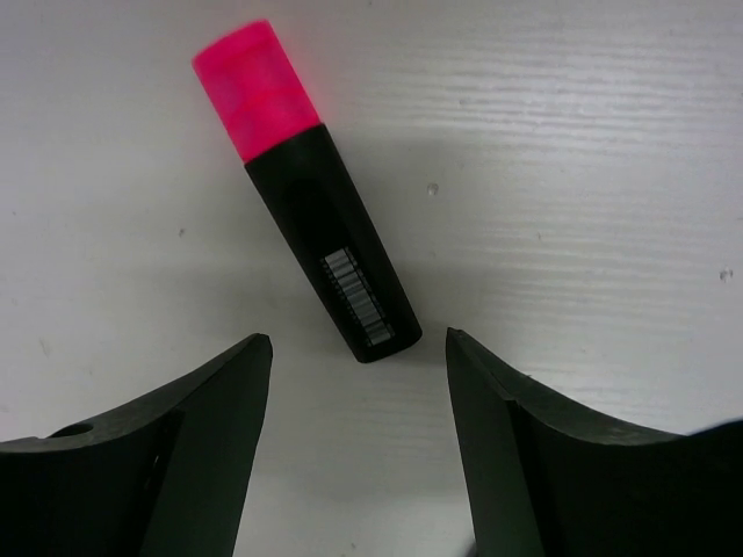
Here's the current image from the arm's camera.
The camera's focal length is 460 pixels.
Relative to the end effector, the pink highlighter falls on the left.
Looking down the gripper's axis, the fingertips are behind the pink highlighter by 3 centimeters.
